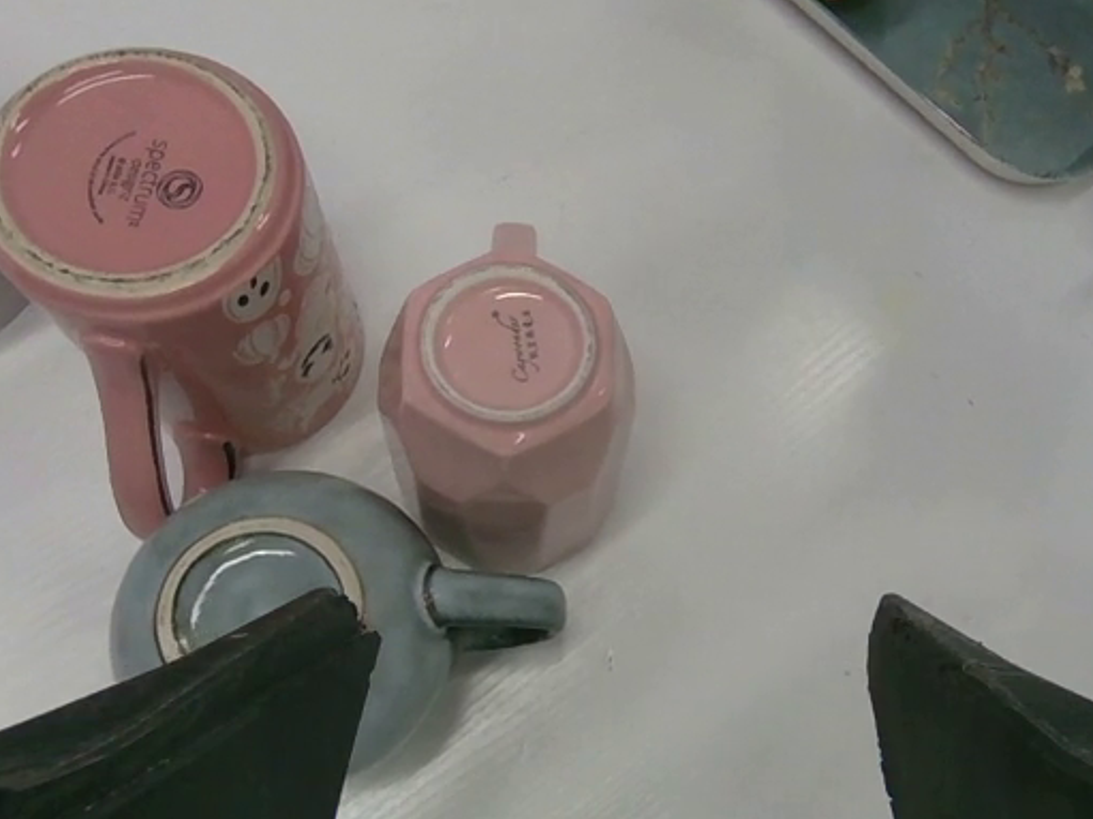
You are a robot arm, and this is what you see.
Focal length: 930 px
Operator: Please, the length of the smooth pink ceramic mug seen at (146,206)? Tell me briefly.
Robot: Roughly 13 centimetres at its longest.
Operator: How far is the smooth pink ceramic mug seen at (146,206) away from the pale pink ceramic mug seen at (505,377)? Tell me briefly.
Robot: 11 centimetres or so.
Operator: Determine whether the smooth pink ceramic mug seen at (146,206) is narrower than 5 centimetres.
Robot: Nope.
